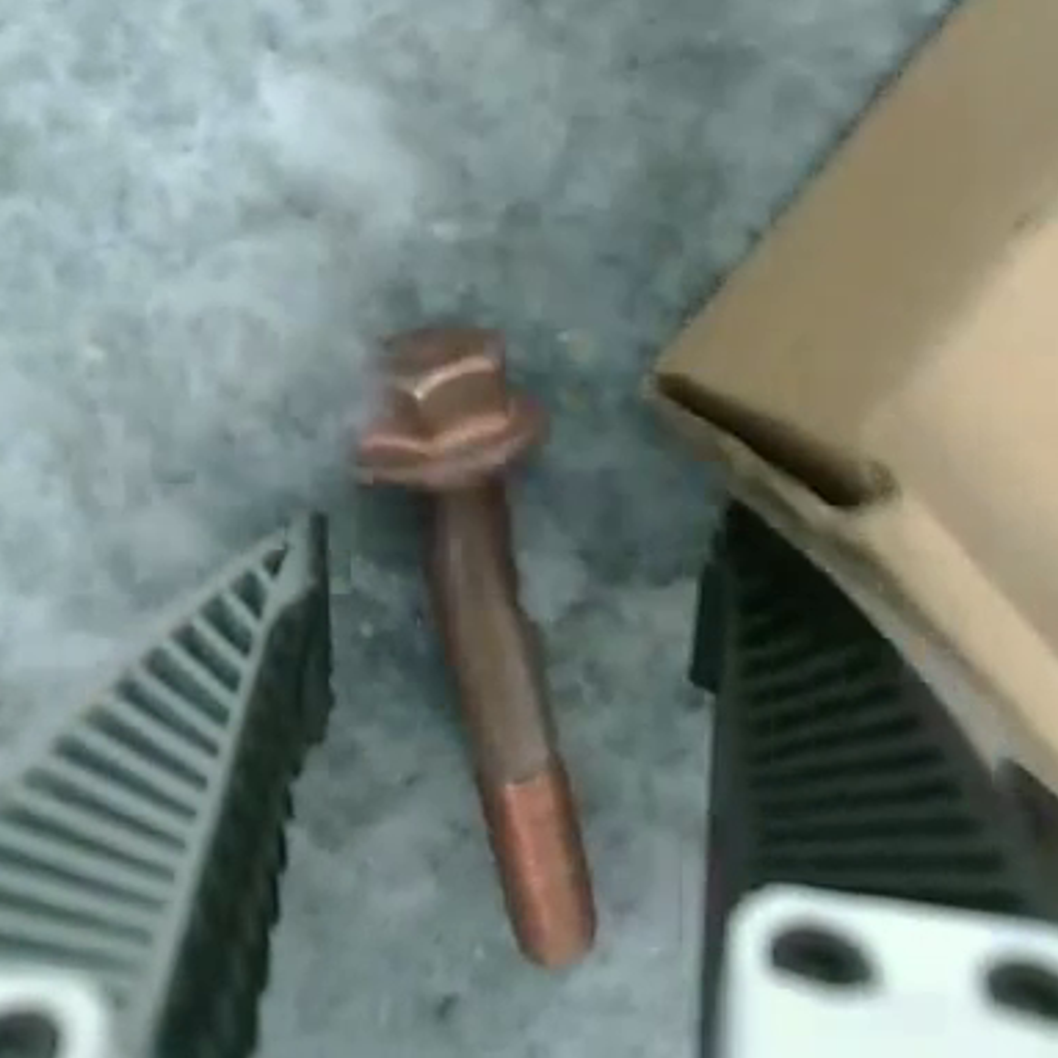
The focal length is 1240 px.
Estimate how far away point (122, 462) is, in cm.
12.2
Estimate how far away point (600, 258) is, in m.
0.128
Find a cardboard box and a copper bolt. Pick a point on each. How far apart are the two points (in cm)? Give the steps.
Cardboard box: at (1017, 308), depth ≈ 13.7 cm
Copper bolt: at (479, 639), depth ≈ 12.4 cm
Gap across the image ≈ 6.8 cm
Depth gap = 13.7 - 12.4 = 1.3 cm
Total distance = sqrt(gap across the image^2 + depth gap^2) = sqrt(6.8^2 + 1.3^2) = 6.9 cm
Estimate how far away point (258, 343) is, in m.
0.122
